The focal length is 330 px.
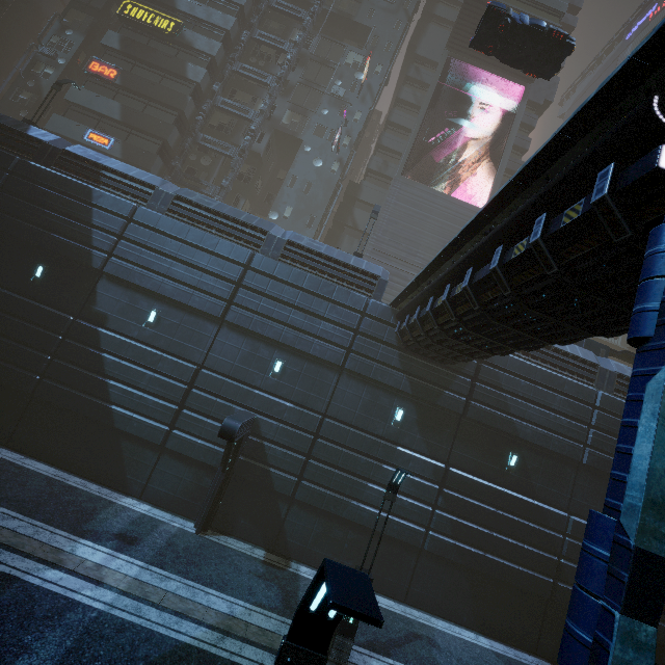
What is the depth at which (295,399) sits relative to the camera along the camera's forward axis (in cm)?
1515

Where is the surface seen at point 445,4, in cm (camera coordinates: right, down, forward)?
(1287, -3743, 3797)

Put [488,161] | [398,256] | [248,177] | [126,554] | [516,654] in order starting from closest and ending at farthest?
[126,554] → [516,654] → [398,256] → [248,177] → [488,161]

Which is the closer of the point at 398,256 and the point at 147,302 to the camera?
the point at 147,302

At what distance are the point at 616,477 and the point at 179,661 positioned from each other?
989cm

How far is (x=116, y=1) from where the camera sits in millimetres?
31203

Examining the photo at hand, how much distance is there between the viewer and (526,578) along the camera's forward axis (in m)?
14.4

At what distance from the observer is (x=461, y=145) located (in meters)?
46.9

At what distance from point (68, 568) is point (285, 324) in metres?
10.6

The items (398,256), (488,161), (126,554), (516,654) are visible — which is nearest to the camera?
(126,554)

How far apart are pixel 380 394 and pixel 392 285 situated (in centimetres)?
1455

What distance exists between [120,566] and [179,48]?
3767 centimetres

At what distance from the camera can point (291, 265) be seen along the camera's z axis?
1644 cm

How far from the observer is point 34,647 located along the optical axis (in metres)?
6.72

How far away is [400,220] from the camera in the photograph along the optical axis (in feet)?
95.4

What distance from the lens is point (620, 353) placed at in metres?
19.9

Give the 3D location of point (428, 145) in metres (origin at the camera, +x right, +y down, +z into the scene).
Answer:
(14.19, -27.54, 49.09)

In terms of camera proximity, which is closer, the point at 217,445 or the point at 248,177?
the point at 217,445

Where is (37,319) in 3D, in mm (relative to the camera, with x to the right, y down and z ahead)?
(-12985, -573, 14656)

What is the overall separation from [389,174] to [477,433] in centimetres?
2708

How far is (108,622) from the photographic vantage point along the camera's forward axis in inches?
311

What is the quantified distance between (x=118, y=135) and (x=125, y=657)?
33.1 m

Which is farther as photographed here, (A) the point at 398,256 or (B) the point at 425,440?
(A) the point at 398,256
